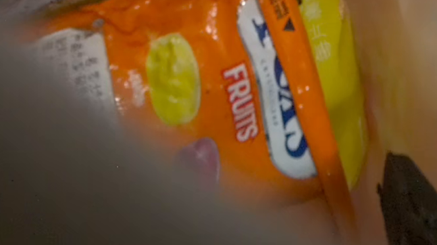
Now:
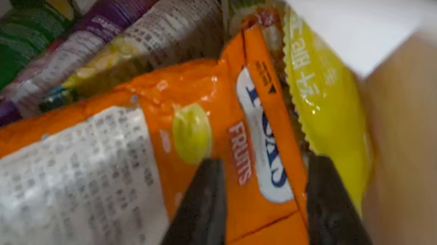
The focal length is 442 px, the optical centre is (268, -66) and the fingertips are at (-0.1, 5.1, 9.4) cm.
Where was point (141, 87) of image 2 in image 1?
[111, 9]
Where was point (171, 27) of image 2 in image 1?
out of view
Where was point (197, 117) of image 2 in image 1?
[179, 53]
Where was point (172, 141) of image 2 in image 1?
[145, 84]
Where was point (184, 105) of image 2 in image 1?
[163, 34]
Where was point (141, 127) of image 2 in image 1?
[99, 60]
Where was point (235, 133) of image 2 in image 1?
[233, 79]
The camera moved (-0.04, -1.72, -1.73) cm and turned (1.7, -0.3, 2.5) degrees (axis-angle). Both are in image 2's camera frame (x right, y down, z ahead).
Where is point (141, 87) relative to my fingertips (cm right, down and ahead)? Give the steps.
Match in image 1: (111, 9)
Lens distortion: small, but non-square pixels can throw off triangulation
Depth ≈ 13.3 cm
Right of the camera ≈ -3.8 cm
Down from the camera ≈ 4.3 cm
Offset = (right, down, depth) - fingertips = (-3.8, 4.3, 13.3) - (-0.1, 5.1, 9.4) = (-3.7, -0.8, 3.9) cm
Would the fingertips close on that exact spot? no
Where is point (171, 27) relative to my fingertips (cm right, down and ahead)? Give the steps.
Match in image 1: out of view, so can't triangulate
Depth ≈ 19.9 cm
Right of the camera ≈ -4.4 cm
Down from the camera ≈ 3.9 cm
Offset = (right, down, depth) - fingertips = (-4.4, 3.9, 19.9) - (-0.1, 5.1, 9.4) = (-4.3, -1.2, 10.5) cm
Would the fingertips close on that exact spot? no
